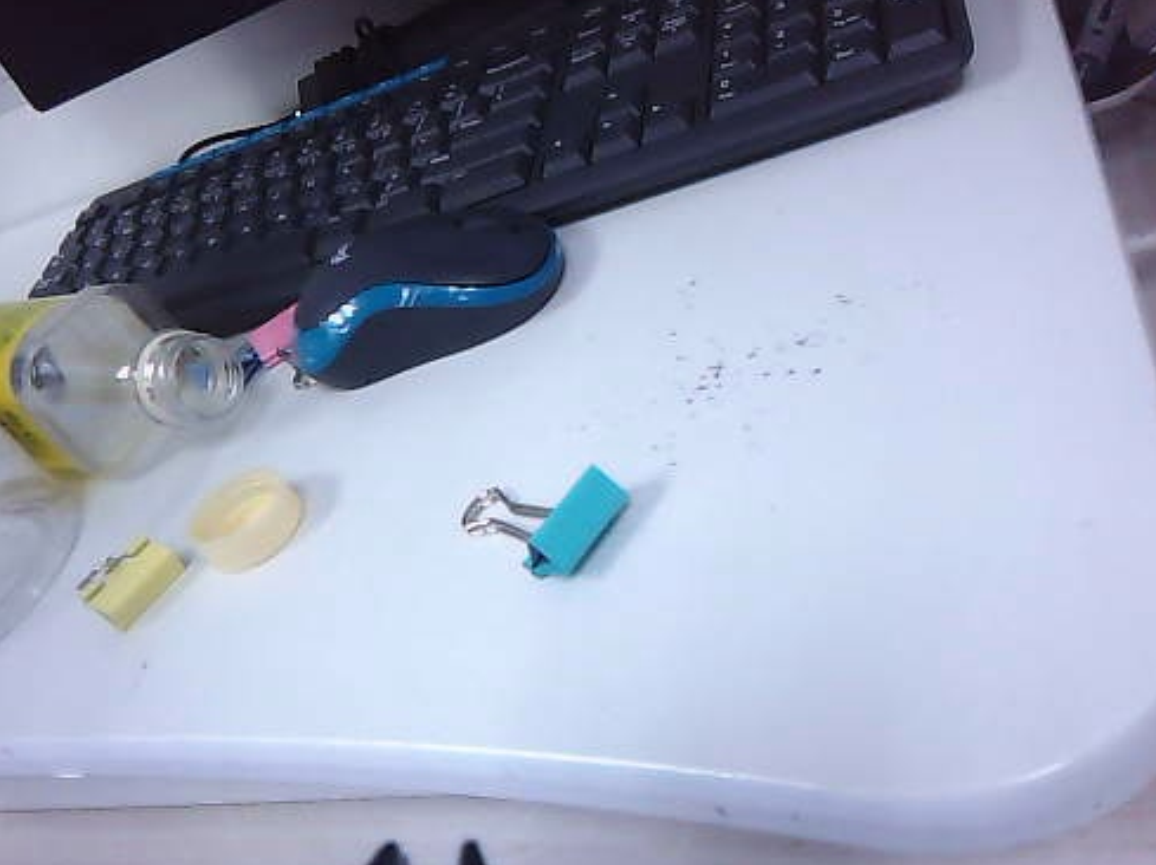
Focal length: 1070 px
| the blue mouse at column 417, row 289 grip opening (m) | 0.047 |
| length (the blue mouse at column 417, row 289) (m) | 0.091 |
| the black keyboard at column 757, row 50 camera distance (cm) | 36.9 |
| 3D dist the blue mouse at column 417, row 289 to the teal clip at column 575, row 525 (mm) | 125 |
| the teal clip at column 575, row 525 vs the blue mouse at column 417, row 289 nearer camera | teal clip |
